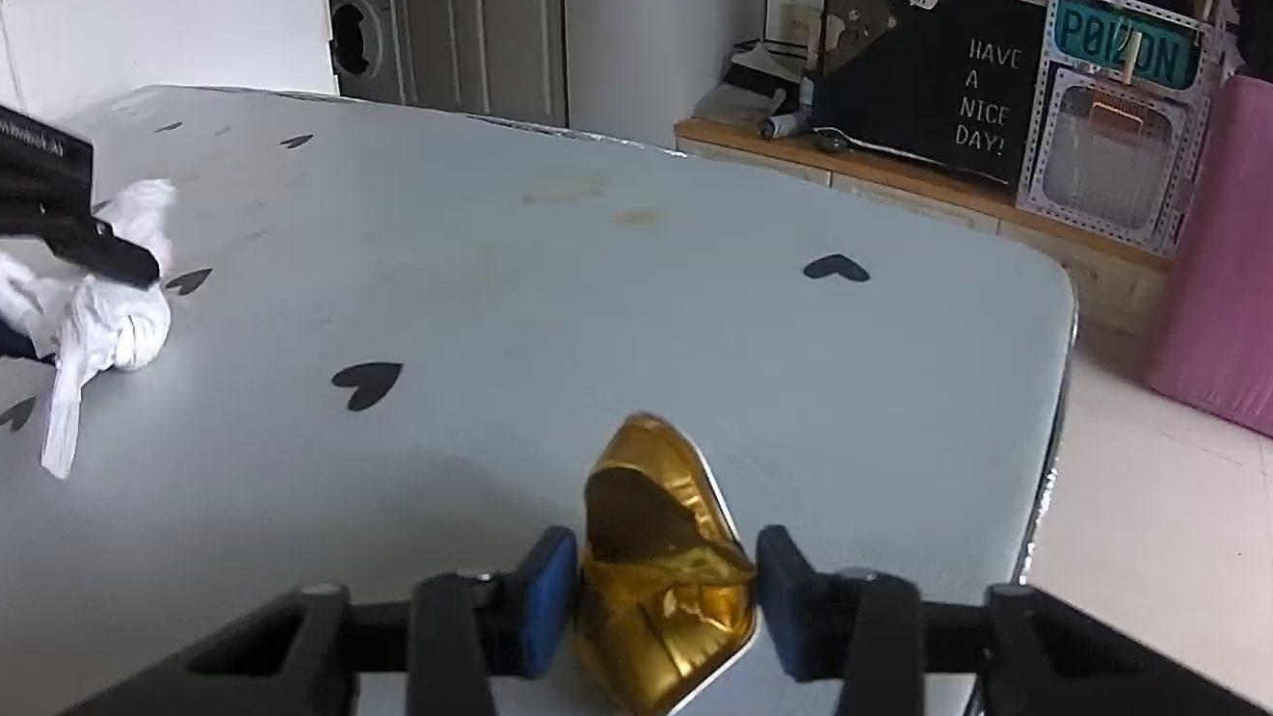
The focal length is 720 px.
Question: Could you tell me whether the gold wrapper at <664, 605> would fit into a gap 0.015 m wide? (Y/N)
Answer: N

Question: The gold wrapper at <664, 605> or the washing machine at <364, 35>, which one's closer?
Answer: gold wrapper

